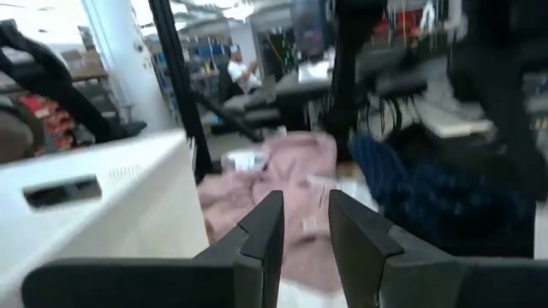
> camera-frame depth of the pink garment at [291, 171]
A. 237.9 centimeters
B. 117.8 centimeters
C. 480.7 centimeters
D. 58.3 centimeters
D.
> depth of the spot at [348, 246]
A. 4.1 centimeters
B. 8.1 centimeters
B.
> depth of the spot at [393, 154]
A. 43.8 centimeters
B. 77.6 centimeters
A.
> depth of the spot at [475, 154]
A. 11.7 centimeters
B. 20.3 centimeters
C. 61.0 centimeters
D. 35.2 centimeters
D.
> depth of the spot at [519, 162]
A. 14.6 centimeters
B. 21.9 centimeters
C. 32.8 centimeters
A.
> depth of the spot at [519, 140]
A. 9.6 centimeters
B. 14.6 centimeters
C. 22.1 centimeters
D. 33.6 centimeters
B.
